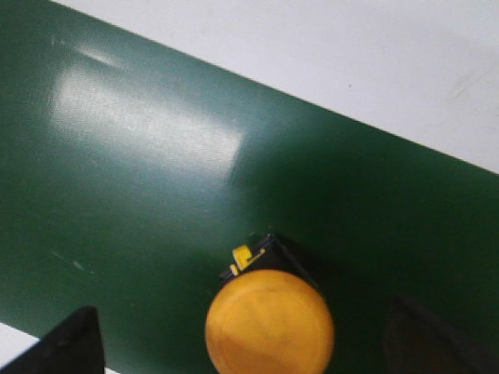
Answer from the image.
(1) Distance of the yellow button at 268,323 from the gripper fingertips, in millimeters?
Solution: 17 mm, roughly.
